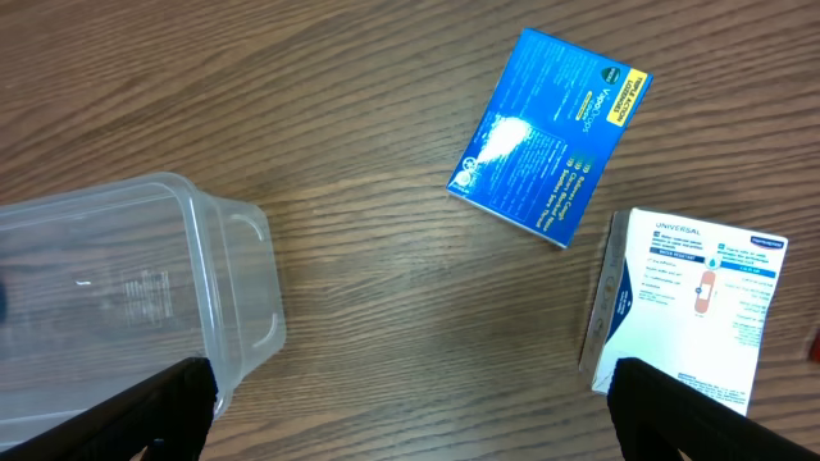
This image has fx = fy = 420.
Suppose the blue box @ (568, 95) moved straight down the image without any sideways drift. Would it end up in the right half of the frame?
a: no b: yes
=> b
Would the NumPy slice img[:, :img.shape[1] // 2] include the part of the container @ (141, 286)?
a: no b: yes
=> b
